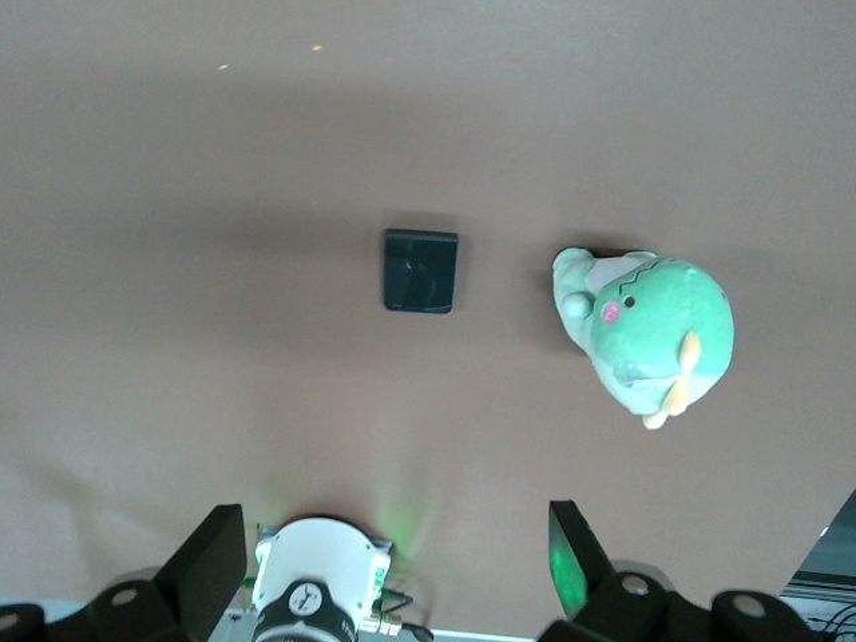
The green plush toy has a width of 0.11 m.
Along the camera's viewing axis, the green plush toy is 0.37 m out.
